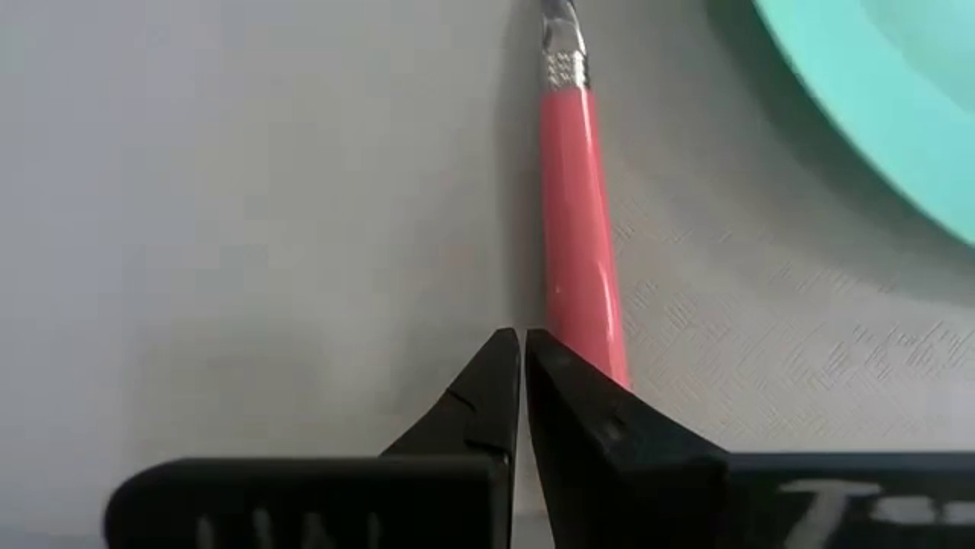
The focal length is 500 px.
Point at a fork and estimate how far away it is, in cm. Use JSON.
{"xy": [579, 214], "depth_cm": 11.3}
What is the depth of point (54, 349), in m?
0.116
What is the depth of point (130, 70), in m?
0.120
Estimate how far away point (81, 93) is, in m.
0.119
